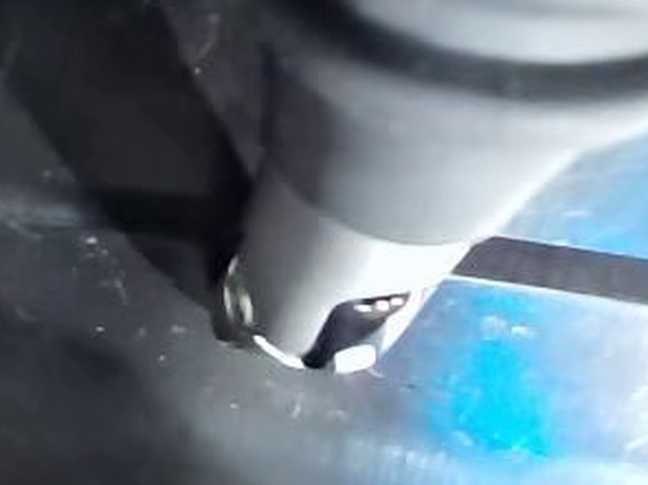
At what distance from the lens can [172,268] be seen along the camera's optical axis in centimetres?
10.5

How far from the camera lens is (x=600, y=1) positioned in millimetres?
64

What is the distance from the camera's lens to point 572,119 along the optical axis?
74 mm

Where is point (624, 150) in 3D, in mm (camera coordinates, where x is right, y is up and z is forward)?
(41, 13, 102)

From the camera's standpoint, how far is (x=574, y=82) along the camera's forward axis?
7.2 cm

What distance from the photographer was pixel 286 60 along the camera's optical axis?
6.5 centimetres

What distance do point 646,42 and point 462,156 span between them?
0.022 metres

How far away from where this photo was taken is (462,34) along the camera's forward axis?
2.93 inches

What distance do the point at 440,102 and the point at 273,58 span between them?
0.064 feet

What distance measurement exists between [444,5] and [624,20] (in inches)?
0.64

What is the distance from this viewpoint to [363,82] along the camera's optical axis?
0.069m

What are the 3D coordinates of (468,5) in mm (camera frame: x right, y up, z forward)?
(15, 25, 72)

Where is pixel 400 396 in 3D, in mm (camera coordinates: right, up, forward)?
(12, -26, 121)

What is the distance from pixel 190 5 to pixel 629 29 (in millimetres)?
66

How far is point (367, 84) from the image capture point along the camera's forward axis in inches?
2.74

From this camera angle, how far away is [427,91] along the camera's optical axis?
2.95 inches
